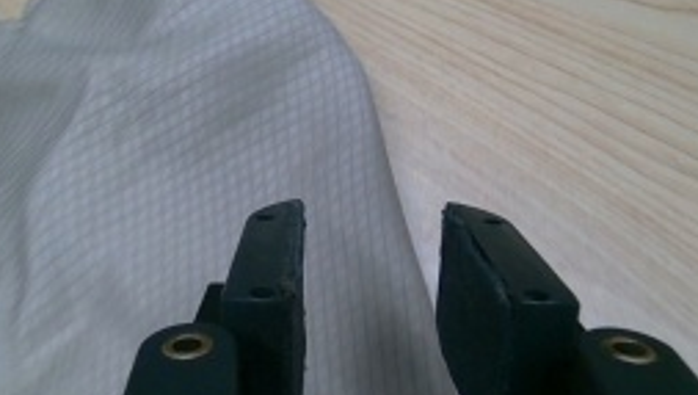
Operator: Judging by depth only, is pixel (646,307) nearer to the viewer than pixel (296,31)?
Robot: Yep.
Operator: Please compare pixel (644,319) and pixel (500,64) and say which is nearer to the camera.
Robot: Pixel (644,319).
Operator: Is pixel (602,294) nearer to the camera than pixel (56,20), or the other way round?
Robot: Pixel (602,294).
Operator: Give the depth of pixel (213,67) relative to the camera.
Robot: 0.155 meters.
